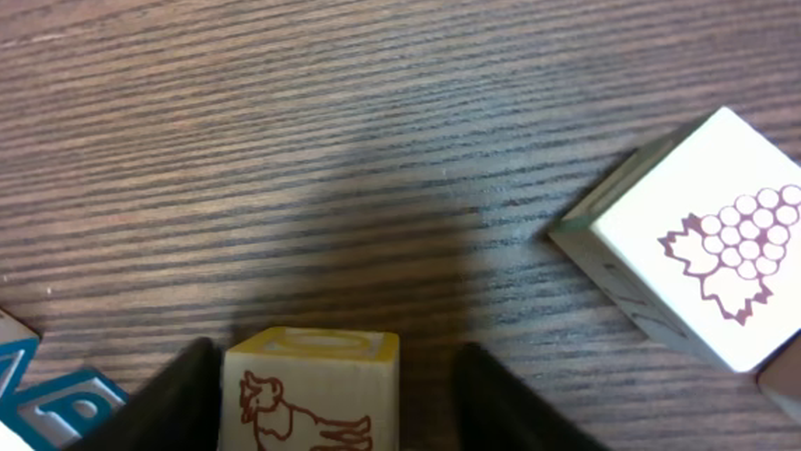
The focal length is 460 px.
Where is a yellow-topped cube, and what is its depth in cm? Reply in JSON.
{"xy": [311, 378], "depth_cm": 7.8}
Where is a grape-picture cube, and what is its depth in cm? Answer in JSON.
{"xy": [681, 236], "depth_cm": 7.0}
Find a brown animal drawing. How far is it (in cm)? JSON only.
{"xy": [289, 427], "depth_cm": 7.8}
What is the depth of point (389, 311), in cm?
10.6
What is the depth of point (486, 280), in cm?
10.4
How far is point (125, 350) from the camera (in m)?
0.115
